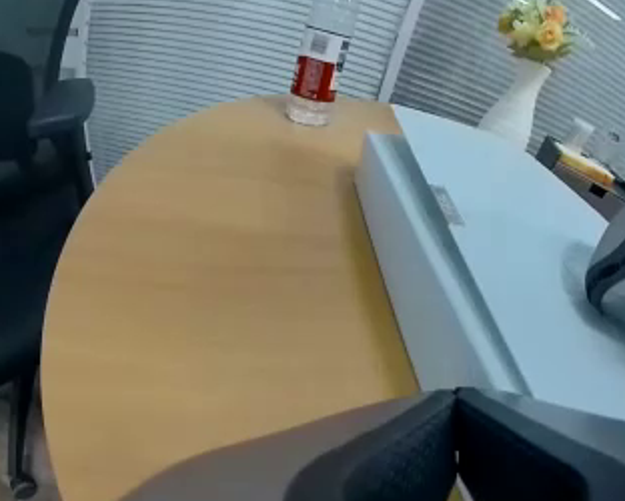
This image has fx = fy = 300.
How far does the surface at 521,65 lie from the point of view of this shot in mm? Reply in plain English.
=> Roughly 375 millimetres.
From where the camera stands, is the surface at 227,131 or the surface at 373,285 closer? Reply in plain English.
=> The surface at 373,285 is the nearer one.
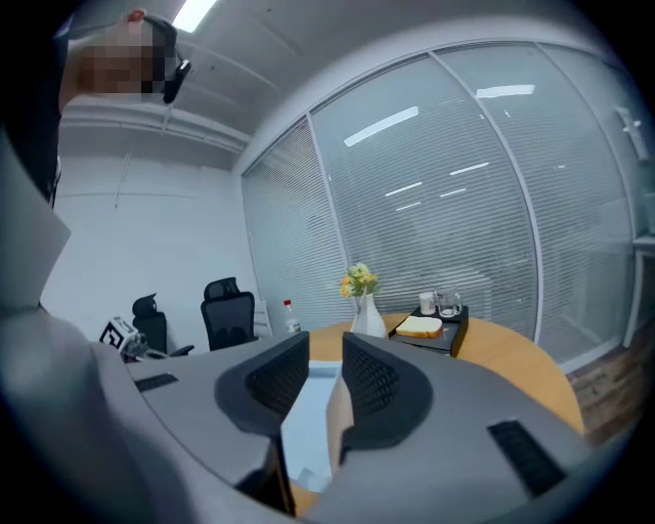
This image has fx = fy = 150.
How far does the surface at 202,277 lie from the point of view of this shot in mm? Reply in plain English.
=> Roughly 1325 millimetres.
From where the camera stands, is the surface at 404,168 or the surface at 252,171 closer? Reply in plain English.
=> The surface at 404,168 is the nearer one.
